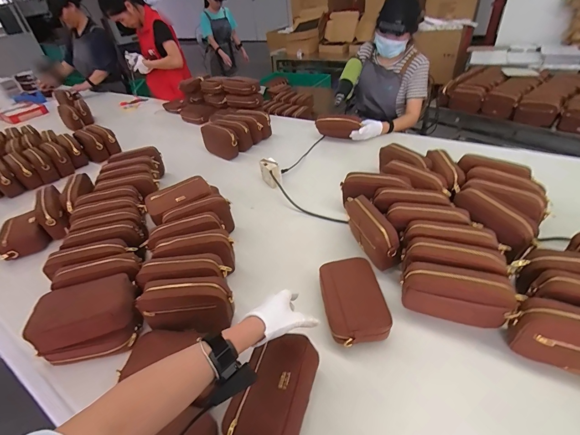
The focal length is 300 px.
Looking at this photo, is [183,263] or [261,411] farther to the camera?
[183,263]

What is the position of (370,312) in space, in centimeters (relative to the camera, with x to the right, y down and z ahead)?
(16.1, 19.1, 60.8)

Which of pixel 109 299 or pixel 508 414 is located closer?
pixel 508 414

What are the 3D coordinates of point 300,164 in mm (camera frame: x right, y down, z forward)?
(41, -213, 1215)

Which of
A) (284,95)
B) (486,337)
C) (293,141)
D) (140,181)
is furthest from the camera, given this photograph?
(284,95)

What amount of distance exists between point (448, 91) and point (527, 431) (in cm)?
191.2

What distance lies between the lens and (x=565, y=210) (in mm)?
1014

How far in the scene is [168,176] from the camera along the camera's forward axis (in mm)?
1251

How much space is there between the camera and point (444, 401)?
22.58 inches

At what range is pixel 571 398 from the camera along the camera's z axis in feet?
1.583

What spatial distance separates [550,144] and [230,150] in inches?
68.21

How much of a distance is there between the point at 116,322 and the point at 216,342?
12.77 inches

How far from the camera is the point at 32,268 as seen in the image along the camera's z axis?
880 mm

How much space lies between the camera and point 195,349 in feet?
1.365

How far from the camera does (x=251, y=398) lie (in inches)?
19.84

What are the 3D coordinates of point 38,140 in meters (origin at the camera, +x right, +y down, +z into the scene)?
(-1.143, -0.352, 1.379)

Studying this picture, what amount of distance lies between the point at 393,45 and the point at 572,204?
2.866ft

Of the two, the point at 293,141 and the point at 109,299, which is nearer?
the point at 109,299

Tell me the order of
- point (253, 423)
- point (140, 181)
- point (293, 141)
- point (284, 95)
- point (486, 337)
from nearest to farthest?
point (253, 423)
point (486, 337)
point (140, 181)
point (293, 141)
point (284, 95)

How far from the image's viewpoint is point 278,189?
109.4 centimetres

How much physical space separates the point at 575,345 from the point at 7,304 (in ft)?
4.074

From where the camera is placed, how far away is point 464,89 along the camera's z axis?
6.007 feet

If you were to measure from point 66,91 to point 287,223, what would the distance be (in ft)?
6.581
